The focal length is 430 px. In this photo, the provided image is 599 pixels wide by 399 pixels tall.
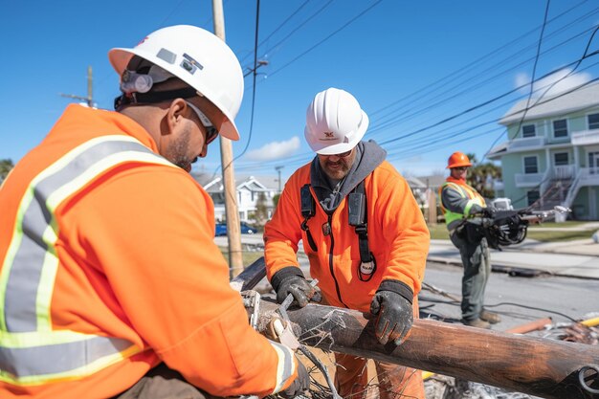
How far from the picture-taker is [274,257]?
3.04 m

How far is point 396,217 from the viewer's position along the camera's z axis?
107 inches

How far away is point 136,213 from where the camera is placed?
3.84 feet

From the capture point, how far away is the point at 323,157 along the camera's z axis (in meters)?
3.06

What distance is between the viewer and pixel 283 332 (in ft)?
6.85

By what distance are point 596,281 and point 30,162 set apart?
1012 cm

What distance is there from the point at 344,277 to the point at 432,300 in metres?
5.36

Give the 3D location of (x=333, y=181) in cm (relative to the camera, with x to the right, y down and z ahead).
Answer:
(24, -13, 306)

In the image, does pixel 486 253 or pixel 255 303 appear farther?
pixel 486 253

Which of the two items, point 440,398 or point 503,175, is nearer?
point 440,398

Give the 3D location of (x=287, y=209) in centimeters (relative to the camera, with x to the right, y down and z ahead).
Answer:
(-9, 7, 319)

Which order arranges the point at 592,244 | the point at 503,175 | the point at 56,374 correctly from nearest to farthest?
the point at 56,374
the point at 592,244
the point at 503,175

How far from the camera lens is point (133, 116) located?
5.13 feet

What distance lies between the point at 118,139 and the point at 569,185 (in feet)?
114

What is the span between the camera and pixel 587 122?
99.0 ft

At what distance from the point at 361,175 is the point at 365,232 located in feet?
1.25

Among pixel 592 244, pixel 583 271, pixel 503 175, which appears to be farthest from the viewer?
pixel 503 175

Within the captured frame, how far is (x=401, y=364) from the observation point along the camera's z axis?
2.37 metres

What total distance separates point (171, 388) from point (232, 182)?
25.2ft

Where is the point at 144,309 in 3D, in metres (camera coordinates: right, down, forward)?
(-0.42, 0.30, 1.19)

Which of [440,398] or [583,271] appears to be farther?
[583,271]

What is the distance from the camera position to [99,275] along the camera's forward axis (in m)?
1.22

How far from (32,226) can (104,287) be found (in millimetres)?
253
